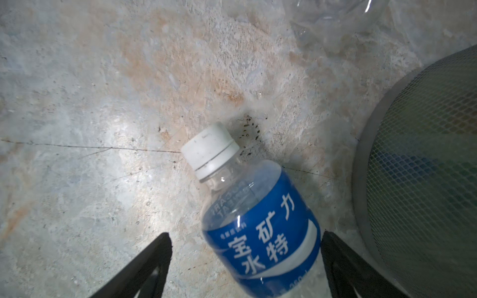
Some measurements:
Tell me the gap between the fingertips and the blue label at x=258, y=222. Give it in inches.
1.0in.
